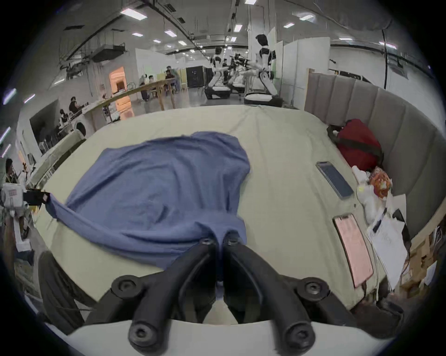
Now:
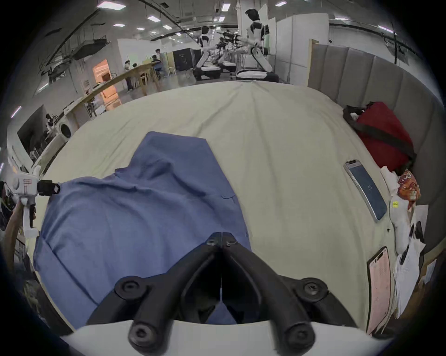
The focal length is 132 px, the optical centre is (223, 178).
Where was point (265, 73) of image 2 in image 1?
[270, 96]
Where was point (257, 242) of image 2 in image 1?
[255, 193]
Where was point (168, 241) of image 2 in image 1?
[207, 191]
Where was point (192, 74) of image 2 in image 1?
[203, 92]
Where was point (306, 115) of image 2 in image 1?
[295, 134]
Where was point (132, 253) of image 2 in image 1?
[182, 199]
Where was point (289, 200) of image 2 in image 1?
[273, 177]
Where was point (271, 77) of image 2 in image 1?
[275, 101]
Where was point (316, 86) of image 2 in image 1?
[311, 110]
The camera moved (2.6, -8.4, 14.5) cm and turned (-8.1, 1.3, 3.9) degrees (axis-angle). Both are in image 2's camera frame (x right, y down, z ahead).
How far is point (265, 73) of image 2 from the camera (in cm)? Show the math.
Match in image 1: (270, 96)
Lens distortion: too large to triangulate
Depth ≈ 160.4 cm
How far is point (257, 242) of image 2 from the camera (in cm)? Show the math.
Match in image 1: (255, 193)
Lens distortion: too large to triangulate
Depth ≈ 13.5 cm
